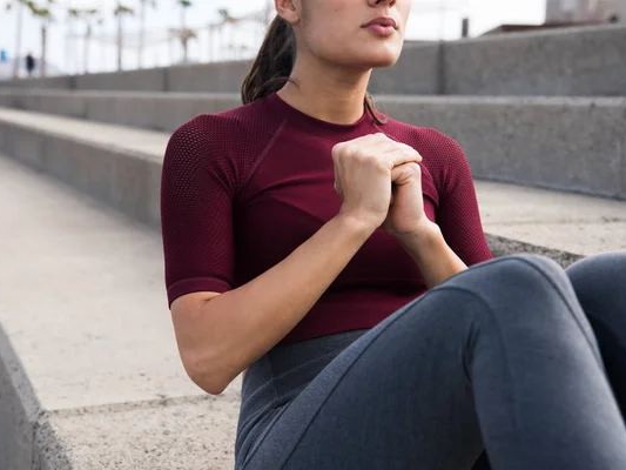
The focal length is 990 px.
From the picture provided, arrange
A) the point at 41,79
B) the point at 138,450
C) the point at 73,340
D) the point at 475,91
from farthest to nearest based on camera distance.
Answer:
the point at 41,79 → the point at 475,91 → the point at 73,340 → the point at 138,450

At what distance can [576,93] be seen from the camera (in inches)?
163

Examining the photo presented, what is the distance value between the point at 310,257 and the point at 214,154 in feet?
0.85

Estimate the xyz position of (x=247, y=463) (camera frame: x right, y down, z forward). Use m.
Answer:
(-0.10, 0.34, 1.46)

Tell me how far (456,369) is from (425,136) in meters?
0.69

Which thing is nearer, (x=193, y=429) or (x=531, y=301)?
(x=531, y=301)

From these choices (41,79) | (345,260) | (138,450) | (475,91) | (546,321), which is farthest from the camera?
(41,79)

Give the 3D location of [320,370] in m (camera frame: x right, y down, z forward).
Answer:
(0.01, 0.21, 1.52)

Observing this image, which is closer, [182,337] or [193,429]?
[182,337]

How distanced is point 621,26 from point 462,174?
2.41 meters

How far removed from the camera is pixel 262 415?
5.01 ft

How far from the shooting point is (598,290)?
141 cm

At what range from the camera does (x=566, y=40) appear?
4.18 metres

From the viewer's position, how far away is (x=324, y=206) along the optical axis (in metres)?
1.63

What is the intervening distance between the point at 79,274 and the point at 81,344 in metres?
0.97

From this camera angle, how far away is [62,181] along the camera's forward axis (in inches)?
280

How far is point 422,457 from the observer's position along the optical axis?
1.26 meters

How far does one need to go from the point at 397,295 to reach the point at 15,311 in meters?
1.75

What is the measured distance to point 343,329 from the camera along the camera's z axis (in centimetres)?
156

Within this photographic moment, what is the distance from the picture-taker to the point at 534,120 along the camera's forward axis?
12.2 ft

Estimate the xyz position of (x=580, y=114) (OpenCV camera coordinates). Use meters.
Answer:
(0.95, -0.43, 3.51)

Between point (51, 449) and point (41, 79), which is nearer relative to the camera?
point (51, 449)

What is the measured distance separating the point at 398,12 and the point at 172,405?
3.56ft
